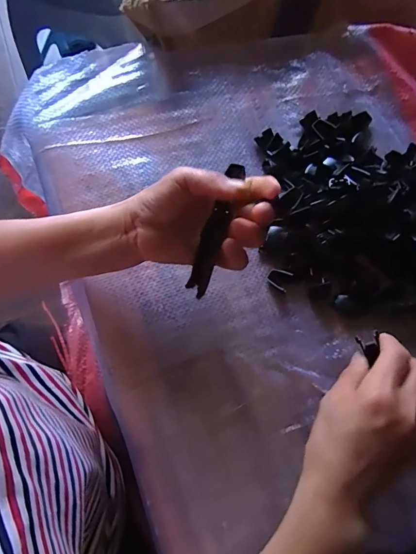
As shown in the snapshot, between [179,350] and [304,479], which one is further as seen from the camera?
[179,350]

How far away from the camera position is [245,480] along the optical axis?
0.314 m

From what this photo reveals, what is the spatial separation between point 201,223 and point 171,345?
0.119 meters

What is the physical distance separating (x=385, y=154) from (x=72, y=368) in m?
0.429

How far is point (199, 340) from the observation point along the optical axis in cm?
34.8

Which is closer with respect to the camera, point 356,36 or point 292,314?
point 292,314

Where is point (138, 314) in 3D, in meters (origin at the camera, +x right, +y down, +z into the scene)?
(-0.063, 0.034, 0.348)

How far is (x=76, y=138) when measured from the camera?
1.262ft

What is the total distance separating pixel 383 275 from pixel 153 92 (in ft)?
1.006

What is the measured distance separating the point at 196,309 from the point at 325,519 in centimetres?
18.9

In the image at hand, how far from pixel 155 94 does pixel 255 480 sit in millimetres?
389

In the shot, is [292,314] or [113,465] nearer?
[292,314]

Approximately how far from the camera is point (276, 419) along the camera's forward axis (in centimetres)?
33.4

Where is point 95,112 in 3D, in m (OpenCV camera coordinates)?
(-0.116, -0.172, 0.390)

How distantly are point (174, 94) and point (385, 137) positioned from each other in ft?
0.801

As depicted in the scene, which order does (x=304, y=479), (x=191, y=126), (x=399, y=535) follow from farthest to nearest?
(x=191, y=126)
(x=399, y=535)
(x=304, y=479)

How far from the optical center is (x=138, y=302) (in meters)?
0.350

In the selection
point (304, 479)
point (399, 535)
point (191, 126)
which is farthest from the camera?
point (191, 126)

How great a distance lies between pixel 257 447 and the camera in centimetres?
32.4

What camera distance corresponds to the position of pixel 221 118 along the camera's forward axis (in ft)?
1.327

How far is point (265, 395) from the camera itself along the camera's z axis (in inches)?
13.34

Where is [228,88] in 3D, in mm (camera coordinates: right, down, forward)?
(24, -213, 415)

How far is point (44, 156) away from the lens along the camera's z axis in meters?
0.382
